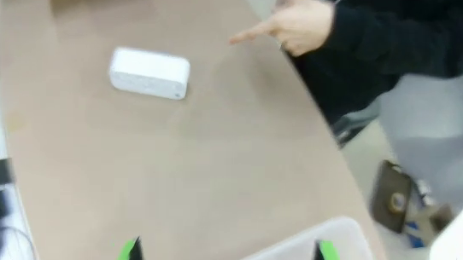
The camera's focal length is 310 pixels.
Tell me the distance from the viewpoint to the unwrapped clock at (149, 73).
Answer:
0.500 m
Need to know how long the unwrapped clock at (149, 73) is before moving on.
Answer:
0.137 m
